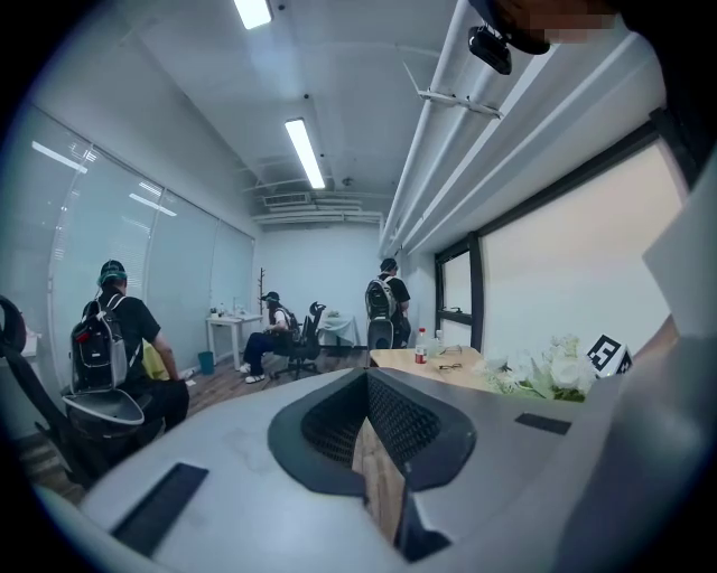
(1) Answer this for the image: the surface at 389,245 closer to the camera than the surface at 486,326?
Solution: no
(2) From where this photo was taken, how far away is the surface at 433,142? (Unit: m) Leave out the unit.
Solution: 0.76
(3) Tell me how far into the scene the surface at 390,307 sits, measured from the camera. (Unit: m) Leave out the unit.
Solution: 1.85
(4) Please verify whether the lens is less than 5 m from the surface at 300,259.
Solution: yes
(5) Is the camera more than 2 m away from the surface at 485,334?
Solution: no
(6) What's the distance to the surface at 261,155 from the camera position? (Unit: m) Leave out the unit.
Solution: 2.03
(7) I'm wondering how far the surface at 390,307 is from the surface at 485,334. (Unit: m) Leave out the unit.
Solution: 1.01
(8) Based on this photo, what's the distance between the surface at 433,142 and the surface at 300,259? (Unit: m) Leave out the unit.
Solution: 3.13
